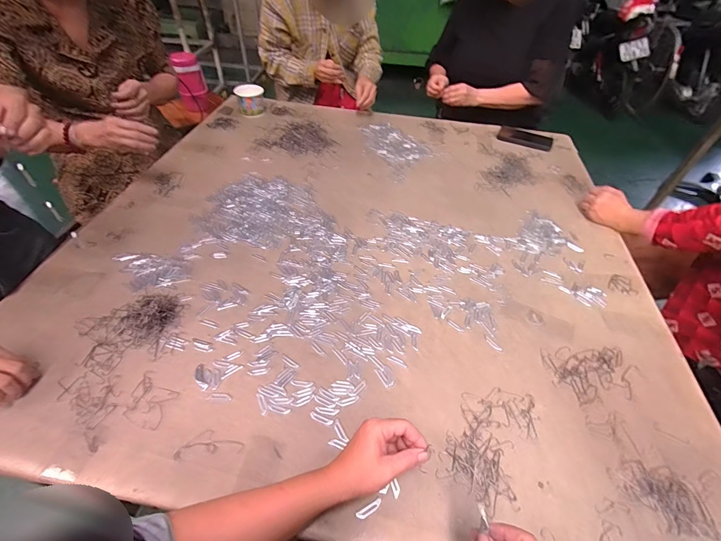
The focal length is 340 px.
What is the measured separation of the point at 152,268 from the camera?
677 millimetres

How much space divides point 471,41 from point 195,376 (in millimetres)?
1405

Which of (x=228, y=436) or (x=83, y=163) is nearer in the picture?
(x=228, y=436)

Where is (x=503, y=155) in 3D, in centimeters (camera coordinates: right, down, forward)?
(44.9, -35.8, 106.4)

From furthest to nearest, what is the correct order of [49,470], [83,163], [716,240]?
[83,163] → [716,240] → [49,470]

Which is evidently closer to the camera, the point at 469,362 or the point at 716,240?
the point at 469,362

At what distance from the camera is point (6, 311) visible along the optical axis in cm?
60.1

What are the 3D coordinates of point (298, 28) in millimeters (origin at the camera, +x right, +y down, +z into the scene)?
(-233, -912, 1279)

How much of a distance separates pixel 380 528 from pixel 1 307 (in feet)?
2.377

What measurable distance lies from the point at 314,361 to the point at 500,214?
0.597 meters

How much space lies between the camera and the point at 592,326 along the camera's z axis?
0.639 metres

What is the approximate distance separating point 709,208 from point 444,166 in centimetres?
58.3

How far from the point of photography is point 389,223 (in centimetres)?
81.5

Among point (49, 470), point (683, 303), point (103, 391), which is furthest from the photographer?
point (683, 303)

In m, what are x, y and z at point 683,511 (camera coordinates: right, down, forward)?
(0.421, 0.313, 0.443)

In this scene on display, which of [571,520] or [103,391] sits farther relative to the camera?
[103,391]

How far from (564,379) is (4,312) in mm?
968

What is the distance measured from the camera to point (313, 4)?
1.236 metres

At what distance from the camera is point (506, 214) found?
33.81 inches

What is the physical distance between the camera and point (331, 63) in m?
1.198

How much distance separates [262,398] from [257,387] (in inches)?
0.88

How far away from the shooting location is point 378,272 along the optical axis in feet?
2.311

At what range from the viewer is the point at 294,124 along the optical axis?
45.69 inches
